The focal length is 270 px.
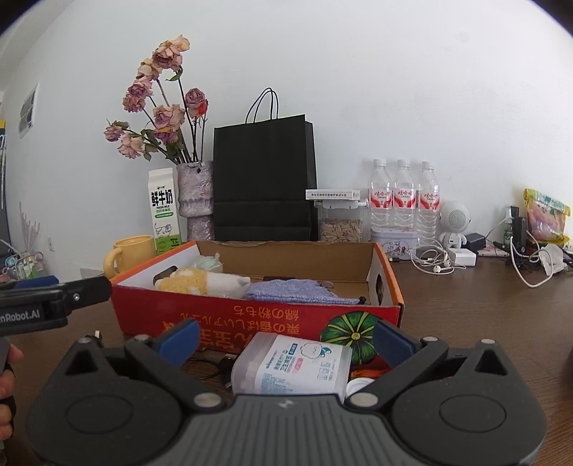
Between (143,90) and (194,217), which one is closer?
(143,90)

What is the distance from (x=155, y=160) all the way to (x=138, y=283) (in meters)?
0.662

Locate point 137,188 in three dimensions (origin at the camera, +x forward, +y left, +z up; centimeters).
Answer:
(85.9, 56.1, 26.2)

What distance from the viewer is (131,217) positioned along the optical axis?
899 millimetres

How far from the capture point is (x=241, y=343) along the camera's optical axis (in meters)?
0.247

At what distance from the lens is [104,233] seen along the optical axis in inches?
38.43

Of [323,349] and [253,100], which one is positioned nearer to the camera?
[323,349]

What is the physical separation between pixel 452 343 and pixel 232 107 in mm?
782

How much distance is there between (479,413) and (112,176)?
1191mm

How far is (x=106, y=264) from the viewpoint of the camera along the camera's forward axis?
0.430 m

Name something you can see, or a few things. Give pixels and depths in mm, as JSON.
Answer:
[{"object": "white wall", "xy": [393, 90], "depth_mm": 561}, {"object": "plastic container", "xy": [291, 366], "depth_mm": 183}]

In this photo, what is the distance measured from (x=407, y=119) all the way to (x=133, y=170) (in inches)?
36.70

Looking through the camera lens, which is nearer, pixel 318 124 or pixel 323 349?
pixel 323 349

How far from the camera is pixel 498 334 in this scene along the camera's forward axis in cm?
24.6

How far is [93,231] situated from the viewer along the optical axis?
99.8 cm

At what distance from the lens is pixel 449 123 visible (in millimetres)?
544

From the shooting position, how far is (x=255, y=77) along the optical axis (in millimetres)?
644

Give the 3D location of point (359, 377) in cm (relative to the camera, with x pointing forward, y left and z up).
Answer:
(21.1, -6.3, -10.4)
